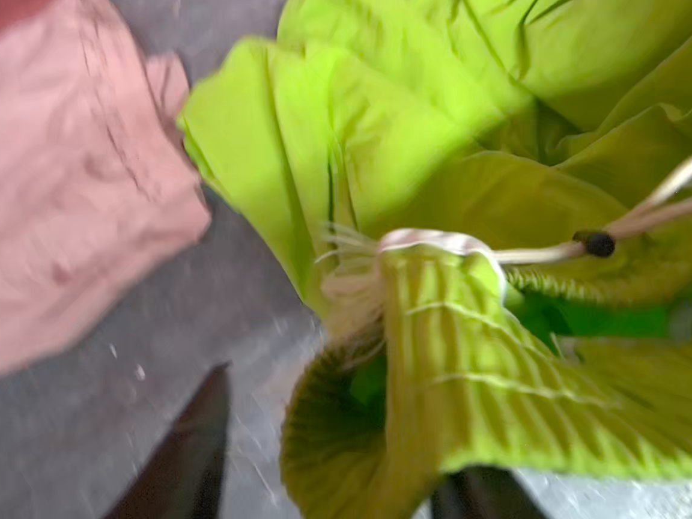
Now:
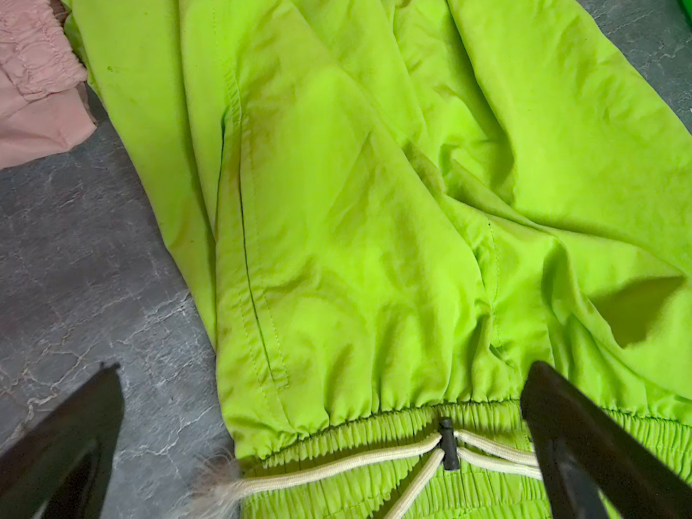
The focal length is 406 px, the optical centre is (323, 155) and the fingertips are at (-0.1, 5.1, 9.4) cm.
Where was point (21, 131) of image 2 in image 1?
[161, 232]
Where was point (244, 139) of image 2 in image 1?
[349, 171]
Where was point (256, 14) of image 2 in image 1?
[333, 71]
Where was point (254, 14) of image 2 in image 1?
[331, 72]
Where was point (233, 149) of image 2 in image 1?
[340, 184]
